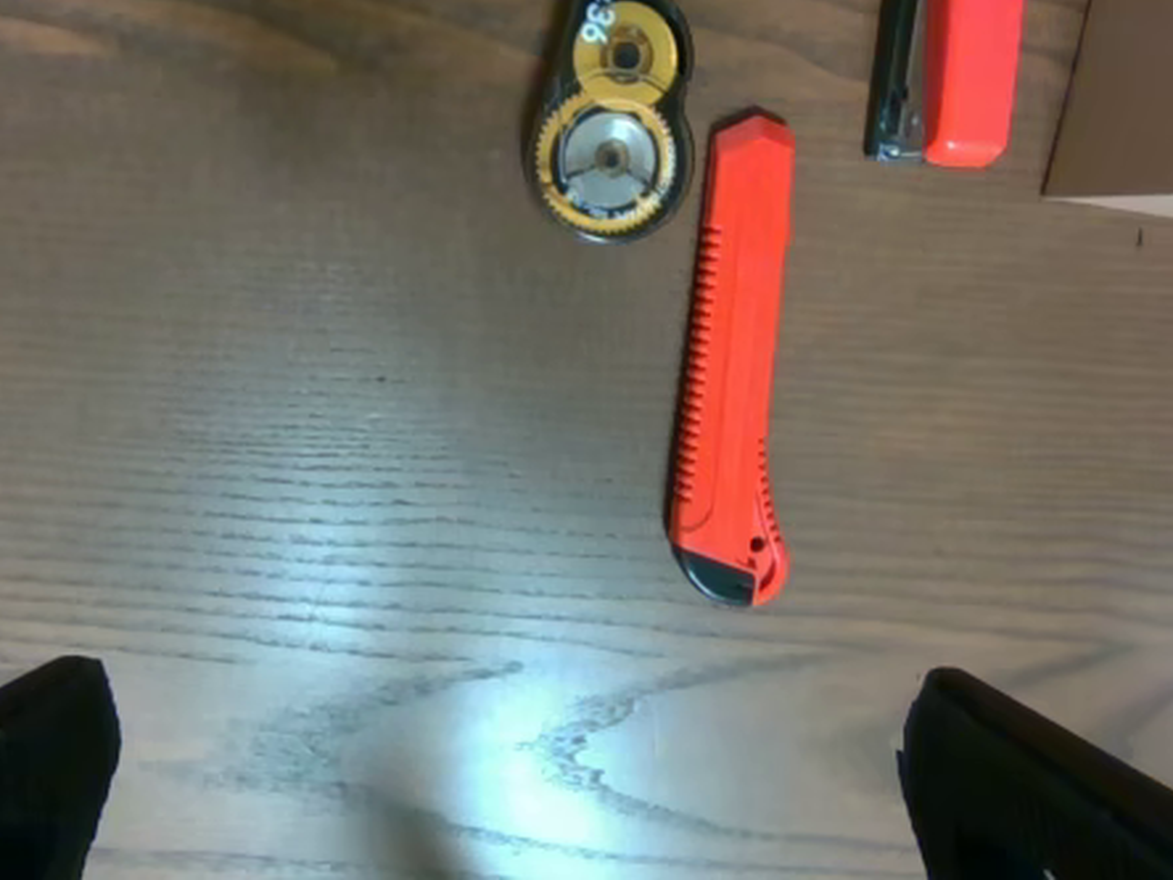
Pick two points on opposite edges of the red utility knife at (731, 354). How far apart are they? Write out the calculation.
Actual size ≈ 14.7 cm
Edges: (726, 600), (736, 117)
Size in pixels = √((736 − 726)² + (600 − 117)²) = 483 px
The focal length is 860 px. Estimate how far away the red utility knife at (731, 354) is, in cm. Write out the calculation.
Depth = focal length × actual size / size in pixels = 860 × 14.7 / 483 = 26.2 cm
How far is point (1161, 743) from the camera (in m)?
0.321
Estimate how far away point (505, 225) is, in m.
0.254
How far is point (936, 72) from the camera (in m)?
0.221
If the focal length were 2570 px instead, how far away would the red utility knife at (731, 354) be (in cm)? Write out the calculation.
Depth = focal length × actual size / size in pixels = 2570 × 14.7 / 483 = 78.2 cm
